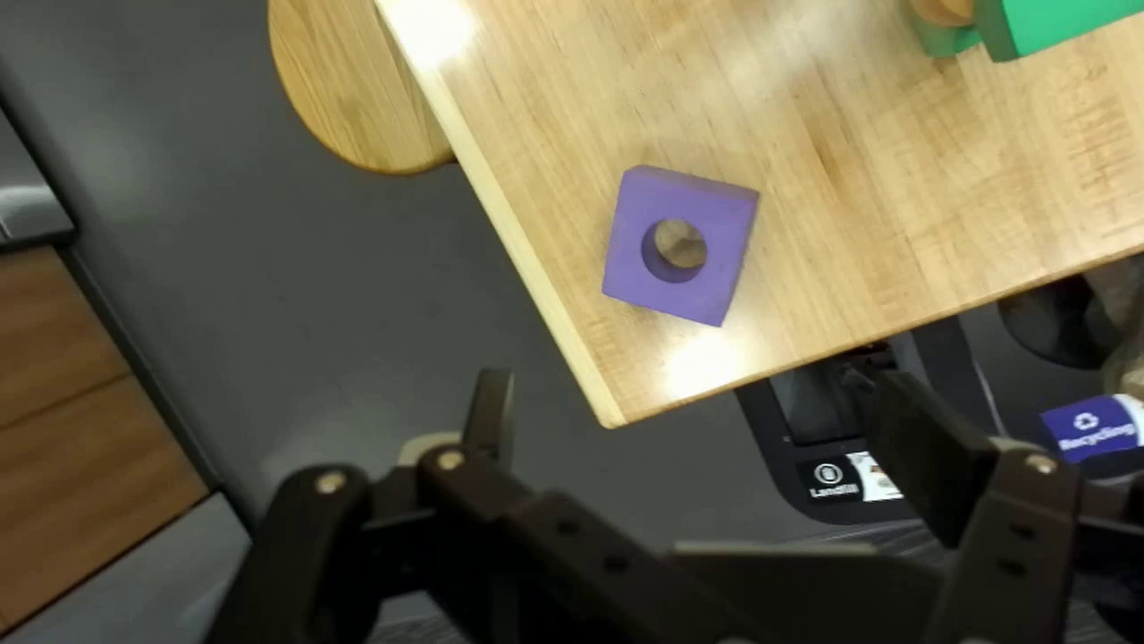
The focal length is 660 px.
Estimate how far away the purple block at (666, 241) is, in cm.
37.9
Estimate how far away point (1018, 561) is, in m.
0.08
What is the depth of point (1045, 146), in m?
0.33
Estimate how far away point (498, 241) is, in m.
1.59
